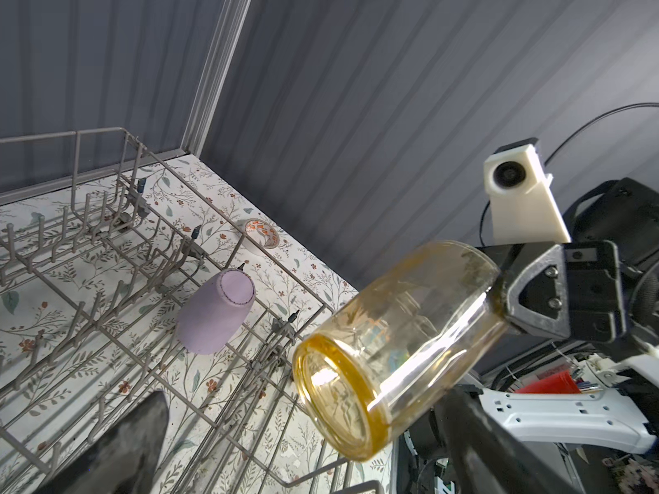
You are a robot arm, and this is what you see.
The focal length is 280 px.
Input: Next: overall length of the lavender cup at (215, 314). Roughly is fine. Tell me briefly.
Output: 0.12 metres, roughly.
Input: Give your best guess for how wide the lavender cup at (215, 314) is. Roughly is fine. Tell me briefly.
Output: The lavender cup at (215, 314): about 0.07 metres.
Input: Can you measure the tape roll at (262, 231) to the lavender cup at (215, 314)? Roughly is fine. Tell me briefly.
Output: 0.36 metres or so.
